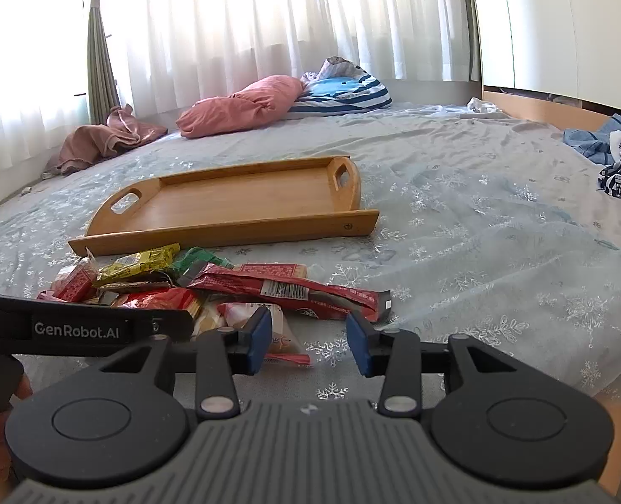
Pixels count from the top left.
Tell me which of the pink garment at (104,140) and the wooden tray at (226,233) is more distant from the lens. the pink garment
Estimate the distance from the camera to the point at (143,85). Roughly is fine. about 1526 millimetres
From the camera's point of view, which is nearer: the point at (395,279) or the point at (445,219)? the point at (395,279)
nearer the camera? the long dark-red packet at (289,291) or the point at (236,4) the long dark-red packet at (289,291)
